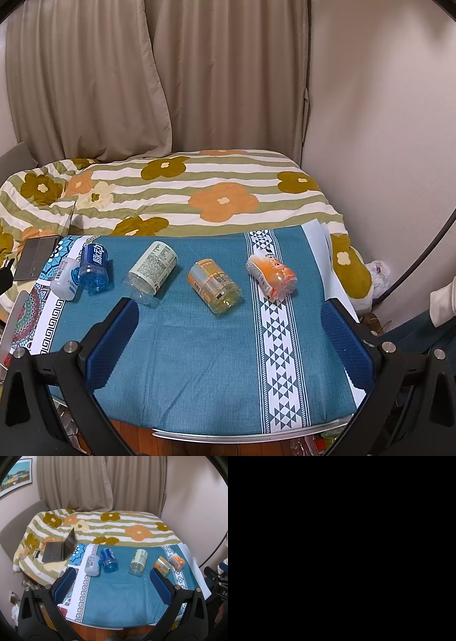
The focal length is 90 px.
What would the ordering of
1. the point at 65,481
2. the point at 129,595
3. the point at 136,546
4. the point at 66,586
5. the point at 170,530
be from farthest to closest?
the point at 65,481 > the point at 170,530 > the point at 136,546 > the point at 129,595 > the point at 66,586

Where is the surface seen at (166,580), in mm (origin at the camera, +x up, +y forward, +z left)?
(-41, 77, -57)

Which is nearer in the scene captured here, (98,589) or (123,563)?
(98,589)

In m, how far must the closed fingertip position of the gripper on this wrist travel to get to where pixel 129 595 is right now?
0.24

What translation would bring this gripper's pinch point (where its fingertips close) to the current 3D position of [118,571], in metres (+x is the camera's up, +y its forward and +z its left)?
(-0.091, 0.243, -0.024)

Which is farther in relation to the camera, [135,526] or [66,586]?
[135,526]

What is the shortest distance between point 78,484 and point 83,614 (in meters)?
1.55

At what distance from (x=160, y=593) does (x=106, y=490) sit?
1.30 metres

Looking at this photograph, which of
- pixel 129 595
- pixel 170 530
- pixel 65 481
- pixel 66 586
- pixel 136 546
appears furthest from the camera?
pixel 65 481

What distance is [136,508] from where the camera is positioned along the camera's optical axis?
144.0cm

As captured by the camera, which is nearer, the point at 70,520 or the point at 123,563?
the point at 123,563

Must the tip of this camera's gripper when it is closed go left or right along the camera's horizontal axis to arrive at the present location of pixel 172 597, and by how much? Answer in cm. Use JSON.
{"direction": "right", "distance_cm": 5.4}

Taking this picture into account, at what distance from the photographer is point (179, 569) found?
333mm

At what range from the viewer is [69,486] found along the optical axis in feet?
3.51

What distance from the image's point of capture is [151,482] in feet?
3.63

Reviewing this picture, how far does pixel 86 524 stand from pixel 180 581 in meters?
1.08

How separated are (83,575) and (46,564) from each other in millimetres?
490

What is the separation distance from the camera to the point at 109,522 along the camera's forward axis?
103.9 cm

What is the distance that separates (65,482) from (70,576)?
5.099 ft

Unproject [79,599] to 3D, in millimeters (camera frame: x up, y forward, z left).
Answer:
(-216, 270, 133)

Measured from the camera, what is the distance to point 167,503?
3.679ft

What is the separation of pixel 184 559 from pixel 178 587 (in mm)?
501

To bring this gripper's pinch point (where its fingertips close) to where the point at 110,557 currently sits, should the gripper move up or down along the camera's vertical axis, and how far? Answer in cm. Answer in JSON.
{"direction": "down", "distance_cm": 2.3}

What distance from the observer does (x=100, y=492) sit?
118.6cm

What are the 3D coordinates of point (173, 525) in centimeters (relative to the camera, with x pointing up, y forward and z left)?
(27.0, 106.7, -89.2)

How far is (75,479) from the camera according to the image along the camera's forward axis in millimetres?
1035

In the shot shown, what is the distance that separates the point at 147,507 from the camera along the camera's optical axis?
4.673 feet
